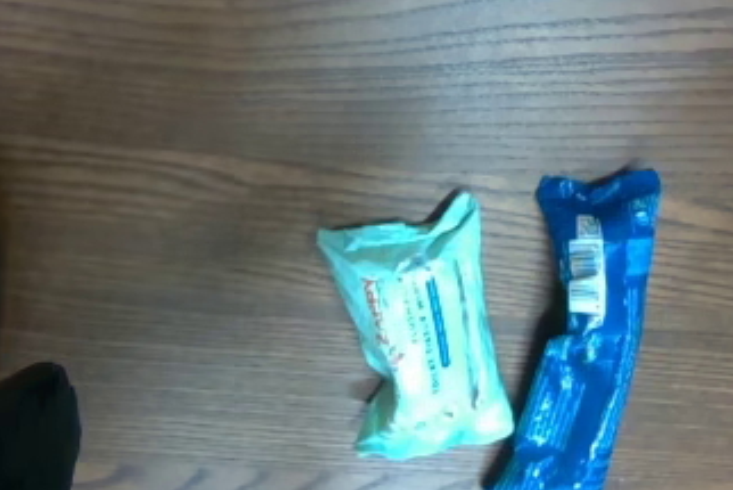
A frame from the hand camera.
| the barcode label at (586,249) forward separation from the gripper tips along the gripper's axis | 23.1 centimeters |
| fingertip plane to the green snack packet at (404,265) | 21.7 centimeters |
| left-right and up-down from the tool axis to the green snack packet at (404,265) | 2.5 centimeters left, then 13.2 centimeters down |
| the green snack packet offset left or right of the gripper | 2.5 centimeters left |
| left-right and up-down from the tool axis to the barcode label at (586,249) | 6.3 centimeters right, then 13.2 centimeters down |
